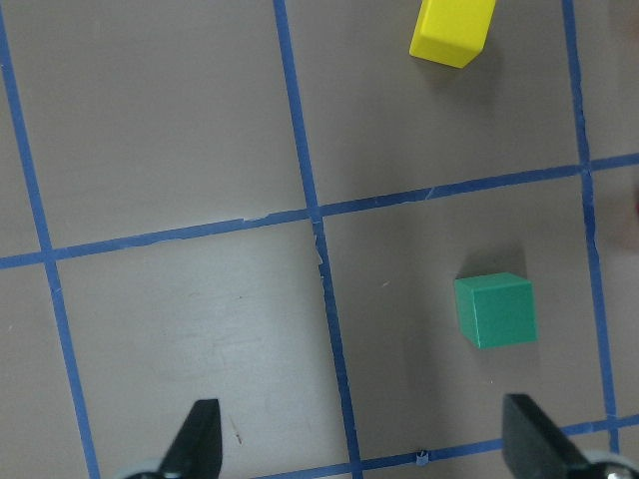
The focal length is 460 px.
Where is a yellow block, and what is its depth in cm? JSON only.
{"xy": [451, 30], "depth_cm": 34.6}
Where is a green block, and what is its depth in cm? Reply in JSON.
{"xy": [496, 310], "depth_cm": 36.1}
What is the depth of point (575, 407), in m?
0.422
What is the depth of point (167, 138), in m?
0.398
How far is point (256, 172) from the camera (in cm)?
40.1
